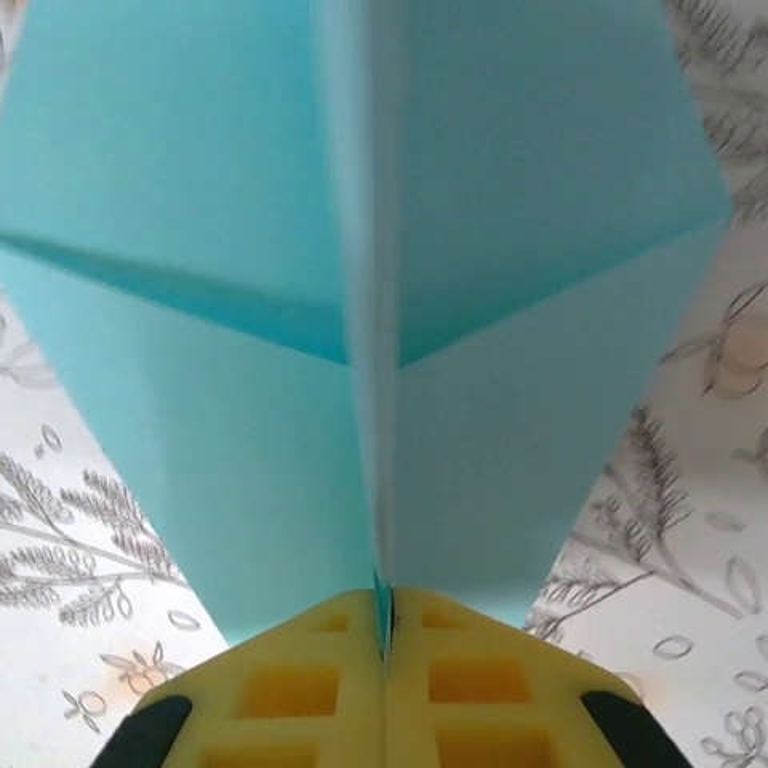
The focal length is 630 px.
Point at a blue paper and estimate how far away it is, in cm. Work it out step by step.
Pixel: (351, 264)
Endpoints: (26, 320), (676, 320)
Size in the image = 676 - 26 = 650 px
Physical size: about 8.3 cm
Distance from the camera = focal length * physical size / size in the image = 630 * 8.3 / 650 = 8.0 cm
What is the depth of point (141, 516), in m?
0.122
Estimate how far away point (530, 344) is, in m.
0.078
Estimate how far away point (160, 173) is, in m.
0.072
